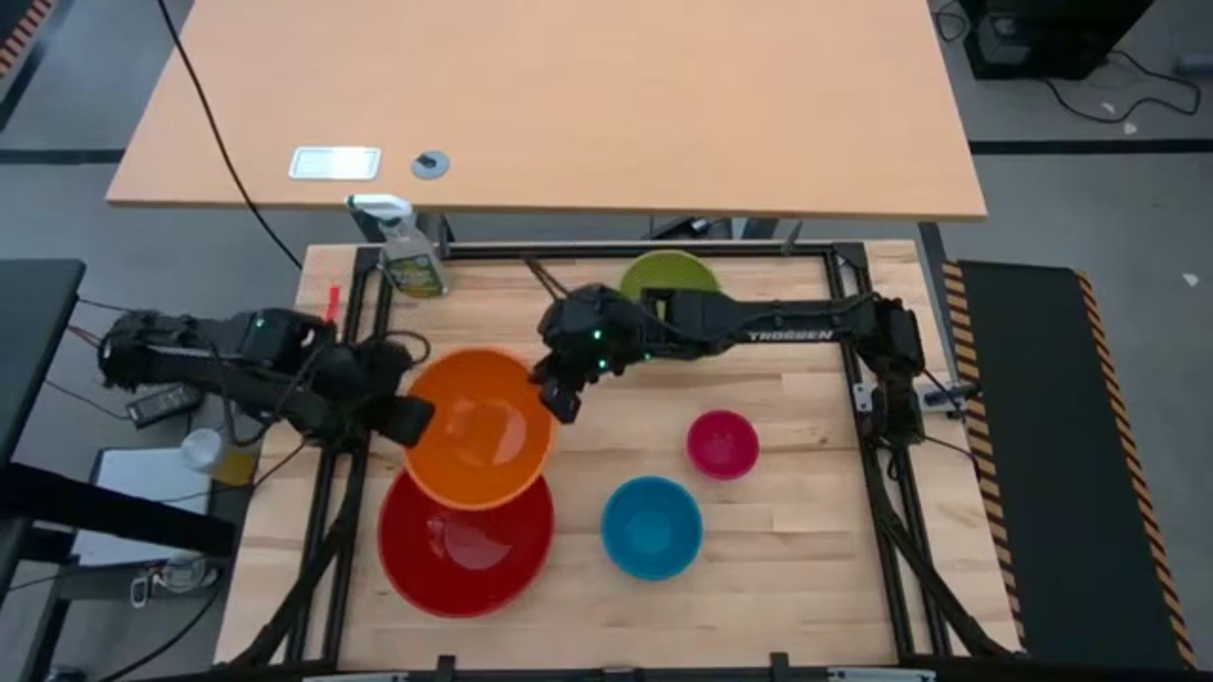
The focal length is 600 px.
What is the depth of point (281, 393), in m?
0.871
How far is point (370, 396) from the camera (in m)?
0.746
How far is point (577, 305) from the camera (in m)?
0.665
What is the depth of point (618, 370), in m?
0.744
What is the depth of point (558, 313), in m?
0.730
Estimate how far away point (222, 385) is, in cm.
81.6
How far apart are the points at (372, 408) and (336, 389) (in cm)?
8.2
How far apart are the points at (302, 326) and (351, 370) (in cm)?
7.9
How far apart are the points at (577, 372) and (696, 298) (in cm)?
18.0
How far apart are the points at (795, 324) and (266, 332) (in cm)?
56.7
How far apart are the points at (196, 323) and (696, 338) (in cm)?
55.5
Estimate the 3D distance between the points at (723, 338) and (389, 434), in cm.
41.9
